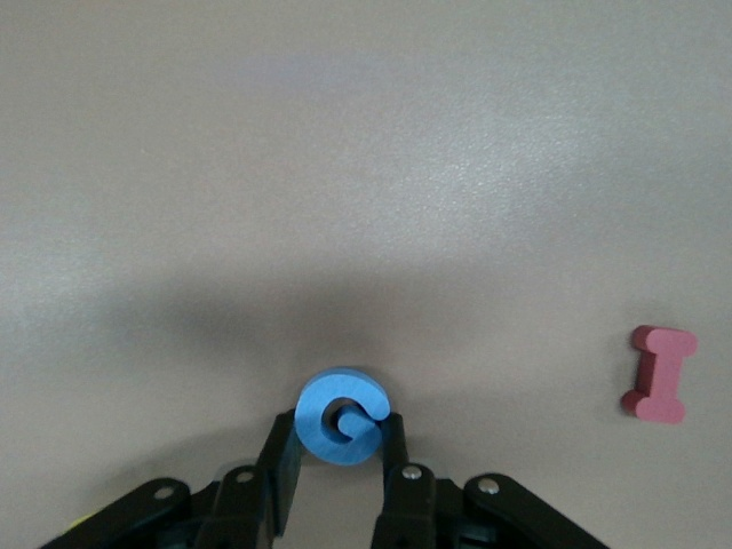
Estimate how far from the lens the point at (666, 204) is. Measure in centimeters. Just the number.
14.9
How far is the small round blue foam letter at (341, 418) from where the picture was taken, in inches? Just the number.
5.9
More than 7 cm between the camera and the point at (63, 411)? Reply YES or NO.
YES
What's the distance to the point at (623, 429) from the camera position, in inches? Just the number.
6.1
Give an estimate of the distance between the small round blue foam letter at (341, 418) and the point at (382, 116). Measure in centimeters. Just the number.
10.3
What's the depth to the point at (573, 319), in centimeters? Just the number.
15.3
